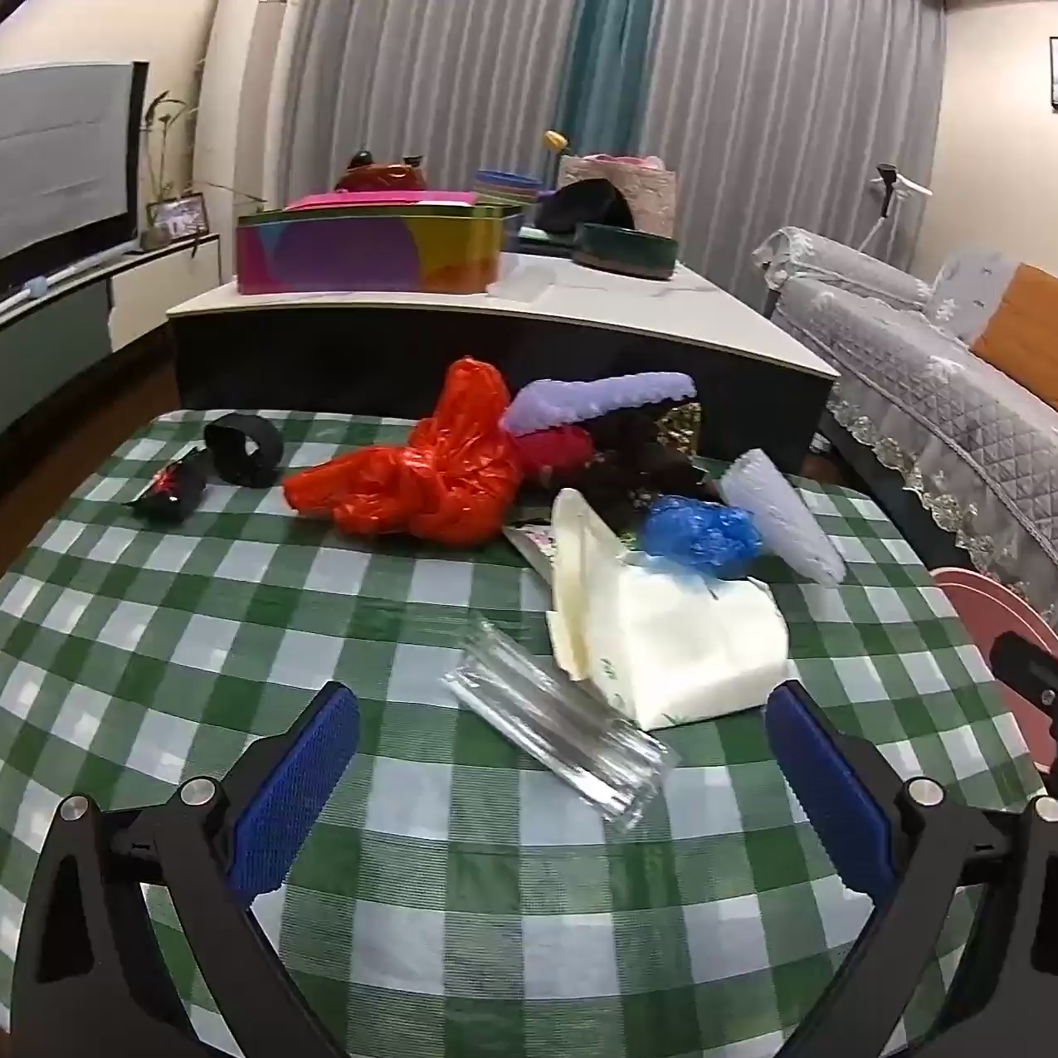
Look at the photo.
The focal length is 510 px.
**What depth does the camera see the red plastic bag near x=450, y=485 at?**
10.3 inches

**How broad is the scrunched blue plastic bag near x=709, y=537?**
1.3 inches

